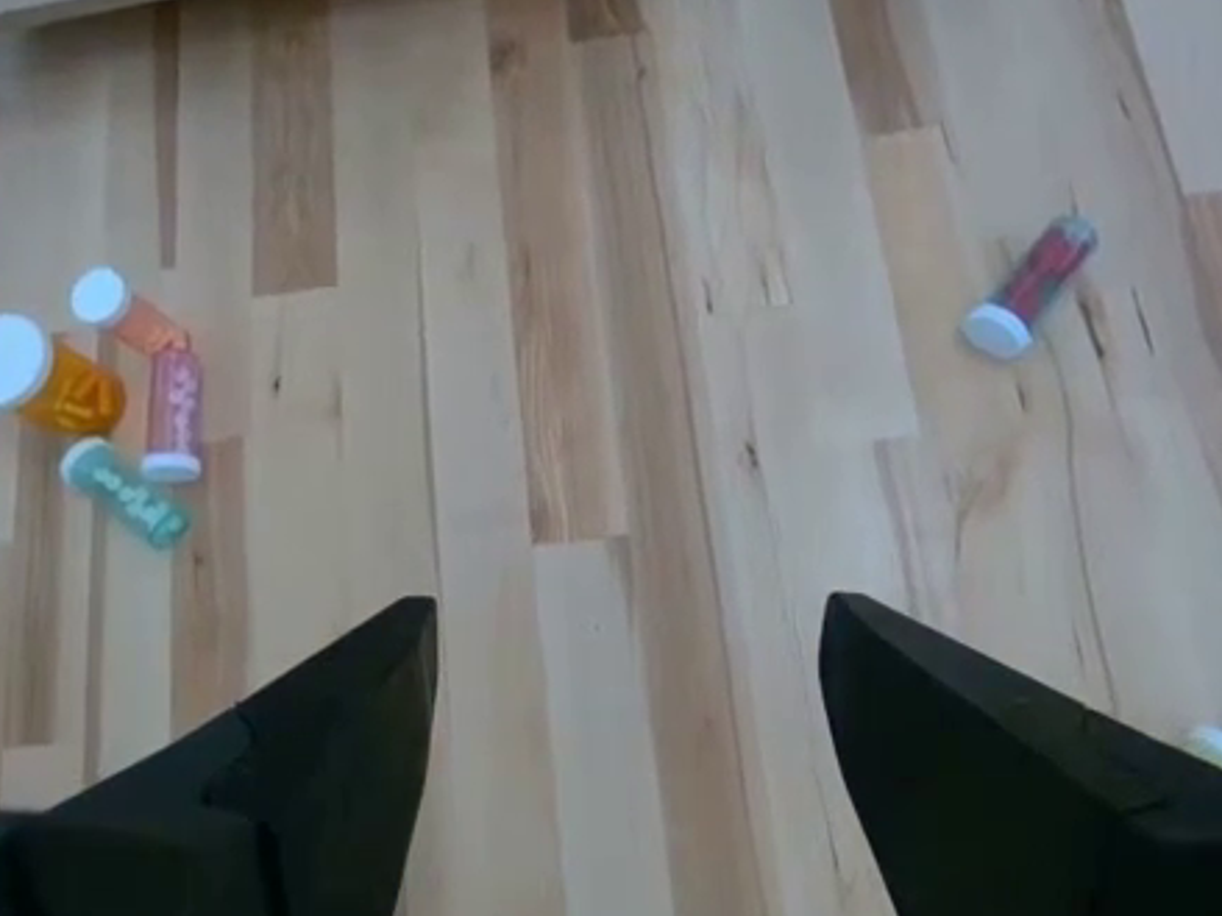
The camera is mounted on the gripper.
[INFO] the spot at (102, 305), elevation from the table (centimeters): 6
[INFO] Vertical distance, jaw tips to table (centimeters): 28
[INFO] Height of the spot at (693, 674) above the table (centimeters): 0
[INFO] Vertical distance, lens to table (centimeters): 40
